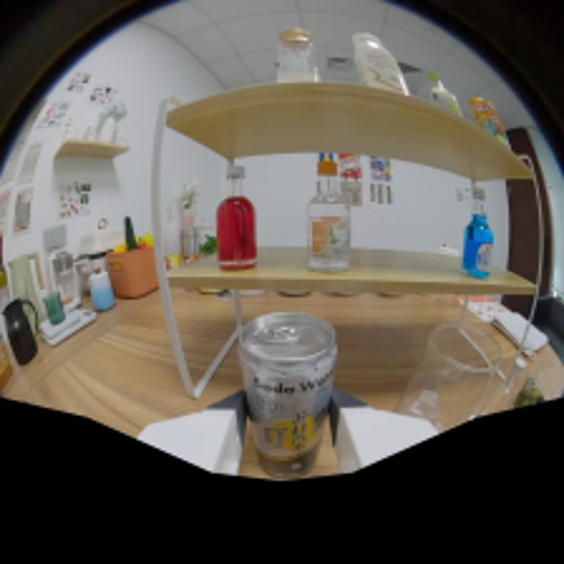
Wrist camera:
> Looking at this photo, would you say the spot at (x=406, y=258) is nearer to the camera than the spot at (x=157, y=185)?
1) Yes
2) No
2
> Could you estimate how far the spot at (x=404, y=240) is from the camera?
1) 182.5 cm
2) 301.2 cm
1
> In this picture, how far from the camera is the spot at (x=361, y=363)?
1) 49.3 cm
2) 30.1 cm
2
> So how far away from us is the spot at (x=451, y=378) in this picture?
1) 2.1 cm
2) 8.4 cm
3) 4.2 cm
2
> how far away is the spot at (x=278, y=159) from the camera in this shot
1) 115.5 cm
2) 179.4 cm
2
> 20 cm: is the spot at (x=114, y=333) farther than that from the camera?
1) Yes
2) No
1
